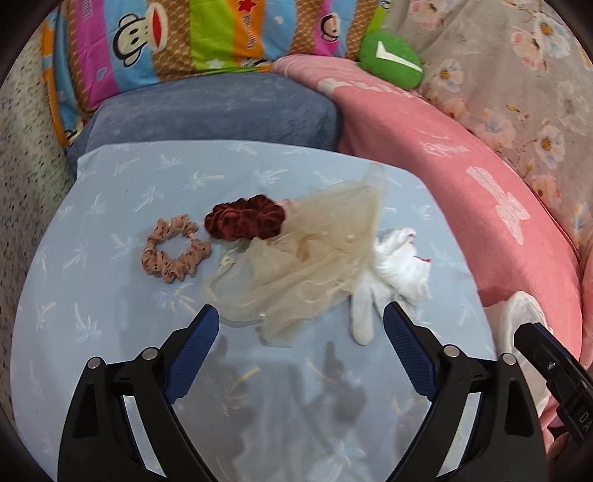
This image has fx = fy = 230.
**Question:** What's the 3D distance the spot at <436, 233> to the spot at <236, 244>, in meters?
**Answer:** Around 0.297 meters.

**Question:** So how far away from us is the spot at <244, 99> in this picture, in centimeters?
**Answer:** 50.8 centimeters, roughly.

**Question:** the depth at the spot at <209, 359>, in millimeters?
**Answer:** The depth is 163 millimeters.

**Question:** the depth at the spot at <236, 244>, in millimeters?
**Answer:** Roughly 230 millimeters.

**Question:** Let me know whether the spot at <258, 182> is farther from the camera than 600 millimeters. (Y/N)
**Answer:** N

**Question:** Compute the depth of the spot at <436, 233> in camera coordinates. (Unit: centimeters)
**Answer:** Roughly 31.9 centimeters.

